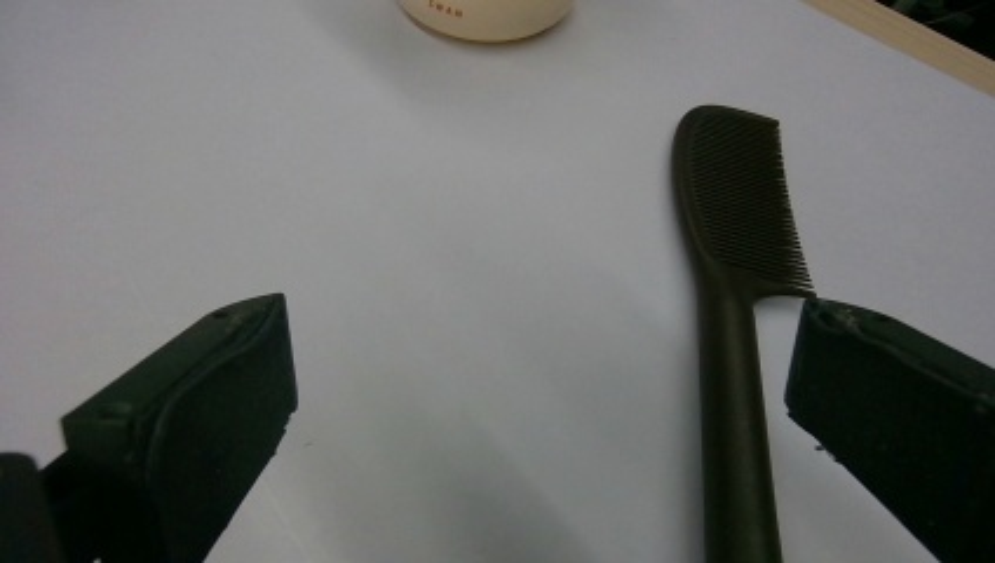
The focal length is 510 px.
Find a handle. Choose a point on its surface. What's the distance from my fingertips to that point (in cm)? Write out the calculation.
Where the fingertips would meet: at (537, 310), depth ≈ 11.2 cm
Handle: at (740, 510), depth ≈ 13.9 cm
Ahead = object depth - fingertip depth = 13.9 - 11.2 = 2.7 cm
Right of the fingertips ≈ 5.8 cm
Down from the fingertips ≈ 5.6 cm
Total distance = sqrt(ahead^2 + right^2 + down^2) = sqrt(2.7^2 + 5.8^2 + 5.6^2) = 8.5 cm
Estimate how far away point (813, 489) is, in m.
0.16
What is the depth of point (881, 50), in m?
0.28
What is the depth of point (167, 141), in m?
0.21
